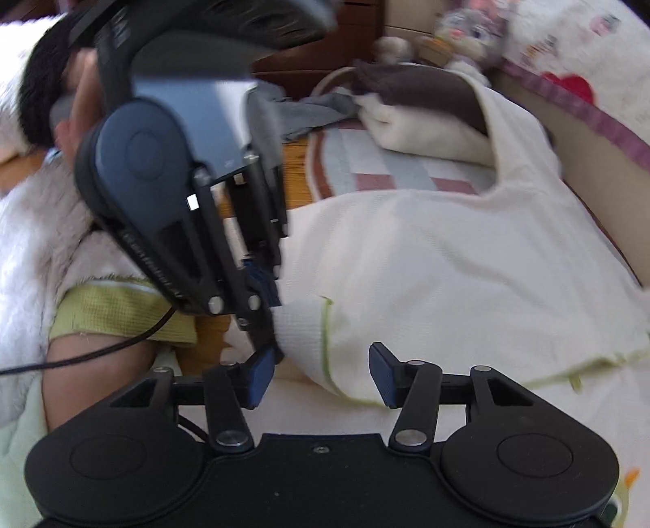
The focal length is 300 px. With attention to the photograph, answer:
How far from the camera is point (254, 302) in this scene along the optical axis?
0.454 feet

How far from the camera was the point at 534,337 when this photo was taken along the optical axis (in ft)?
0.762

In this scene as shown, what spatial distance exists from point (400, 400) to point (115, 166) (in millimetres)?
115

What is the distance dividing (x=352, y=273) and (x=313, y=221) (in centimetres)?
7.7

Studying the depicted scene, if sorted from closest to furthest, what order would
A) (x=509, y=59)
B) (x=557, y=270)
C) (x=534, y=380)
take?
(x=534, y=380), (x=557, y=270), (x=509, y=59)

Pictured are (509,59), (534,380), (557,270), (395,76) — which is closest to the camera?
(534,380)

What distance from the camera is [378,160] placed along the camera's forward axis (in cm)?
42.8

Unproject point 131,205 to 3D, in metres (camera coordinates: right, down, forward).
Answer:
(-0.055, -0.022, 0.074)

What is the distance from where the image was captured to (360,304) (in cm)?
25.1

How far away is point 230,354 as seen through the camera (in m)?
0.236

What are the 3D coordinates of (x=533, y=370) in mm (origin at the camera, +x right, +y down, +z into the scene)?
(190, 79, 213)

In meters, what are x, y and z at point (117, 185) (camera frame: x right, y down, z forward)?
(-0.057, -0.027, 0.068)

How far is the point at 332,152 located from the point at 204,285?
399 millimetres

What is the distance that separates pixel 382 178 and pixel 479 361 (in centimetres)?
27.7

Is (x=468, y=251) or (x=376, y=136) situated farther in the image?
(x=376, y=136)

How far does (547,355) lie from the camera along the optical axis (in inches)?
8.66

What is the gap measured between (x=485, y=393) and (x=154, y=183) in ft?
0.382

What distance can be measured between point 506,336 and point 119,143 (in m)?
0.297

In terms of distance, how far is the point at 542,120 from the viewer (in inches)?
19.19

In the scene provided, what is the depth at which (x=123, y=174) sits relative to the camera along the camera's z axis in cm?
6.9

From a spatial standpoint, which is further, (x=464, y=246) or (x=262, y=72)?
(x=262, y=72)

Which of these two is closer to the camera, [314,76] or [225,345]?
[225,345]

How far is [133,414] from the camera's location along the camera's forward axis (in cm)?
5.7
